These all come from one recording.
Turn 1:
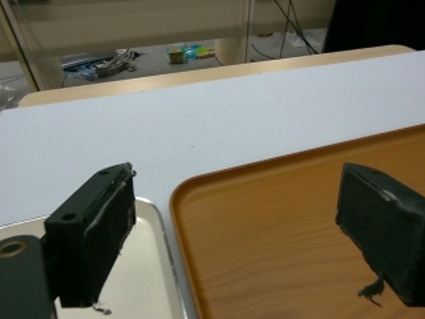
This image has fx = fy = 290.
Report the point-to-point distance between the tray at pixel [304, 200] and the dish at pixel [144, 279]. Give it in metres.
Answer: 0.158 m.
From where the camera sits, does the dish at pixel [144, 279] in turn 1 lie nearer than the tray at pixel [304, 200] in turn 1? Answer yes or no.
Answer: Yes.
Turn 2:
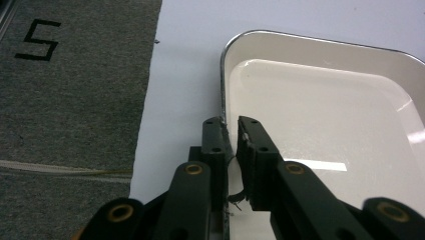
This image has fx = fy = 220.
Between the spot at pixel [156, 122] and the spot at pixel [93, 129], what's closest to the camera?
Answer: The spot at pixel [156, 122].
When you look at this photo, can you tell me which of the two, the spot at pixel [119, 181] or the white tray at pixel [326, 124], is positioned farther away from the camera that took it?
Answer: The spot at pixel [119, 181].
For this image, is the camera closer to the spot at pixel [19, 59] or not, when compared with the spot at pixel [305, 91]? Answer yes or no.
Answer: No.
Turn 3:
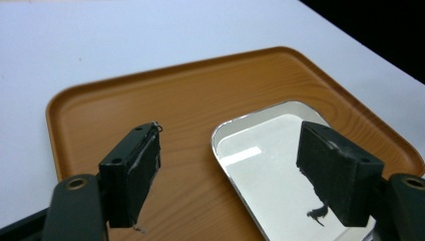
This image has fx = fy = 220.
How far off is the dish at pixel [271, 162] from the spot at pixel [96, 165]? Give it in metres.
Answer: 0.172 m.
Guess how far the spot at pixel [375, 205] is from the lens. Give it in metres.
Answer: 0.065 m.
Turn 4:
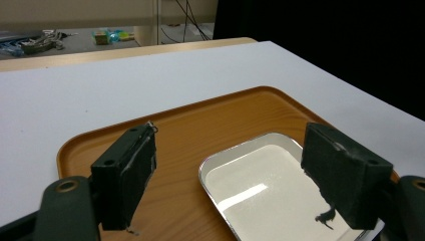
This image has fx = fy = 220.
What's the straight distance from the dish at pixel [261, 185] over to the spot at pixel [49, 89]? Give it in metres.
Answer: 0.363 m.
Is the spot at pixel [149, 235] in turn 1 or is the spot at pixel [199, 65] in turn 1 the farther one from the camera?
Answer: The spot at pixel [199, 65] in turn 1.
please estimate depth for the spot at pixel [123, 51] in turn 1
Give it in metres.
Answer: 2.378 m.
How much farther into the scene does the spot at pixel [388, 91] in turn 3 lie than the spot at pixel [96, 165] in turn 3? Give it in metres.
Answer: 0.193 m.
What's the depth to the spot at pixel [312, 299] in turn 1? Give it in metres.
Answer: 0.201 m.
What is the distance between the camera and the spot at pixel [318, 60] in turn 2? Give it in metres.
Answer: 0.152 m.
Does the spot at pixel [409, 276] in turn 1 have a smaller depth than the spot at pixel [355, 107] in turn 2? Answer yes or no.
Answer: Yes.
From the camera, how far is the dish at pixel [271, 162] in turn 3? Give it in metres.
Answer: 0.235 m.
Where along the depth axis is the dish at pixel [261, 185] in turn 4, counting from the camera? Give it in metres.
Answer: 0.266 m.
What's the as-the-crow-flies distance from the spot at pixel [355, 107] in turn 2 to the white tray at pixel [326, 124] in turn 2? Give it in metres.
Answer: 0.029 m.
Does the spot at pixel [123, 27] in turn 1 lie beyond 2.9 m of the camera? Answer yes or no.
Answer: No.
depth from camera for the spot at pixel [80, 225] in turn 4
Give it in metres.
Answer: 0.048 m.
